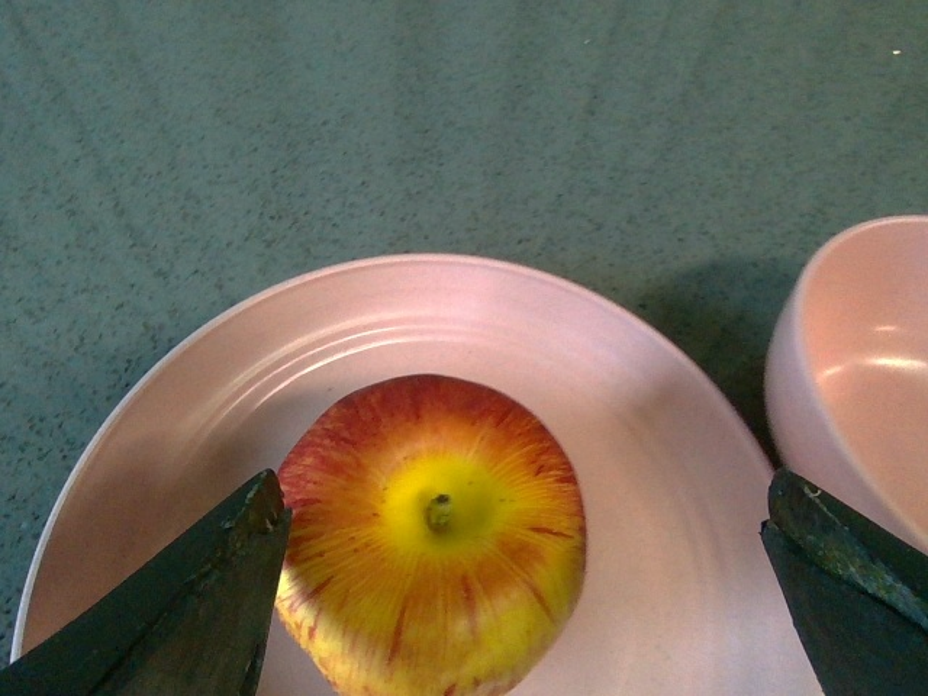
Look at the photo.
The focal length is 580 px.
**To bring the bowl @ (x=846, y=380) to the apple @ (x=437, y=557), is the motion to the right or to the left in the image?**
left

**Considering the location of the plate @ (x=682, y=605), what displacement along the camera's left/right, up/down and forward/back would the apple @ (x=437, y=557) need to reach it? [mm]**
right by 67 millimeters; down by 34 millimeters; forward by 58 millimeters

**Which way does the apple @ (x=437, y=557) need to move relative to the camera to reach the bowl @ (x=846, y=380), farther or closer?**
farther

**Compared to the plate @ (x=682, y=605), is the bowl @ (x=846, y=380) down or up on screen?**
up

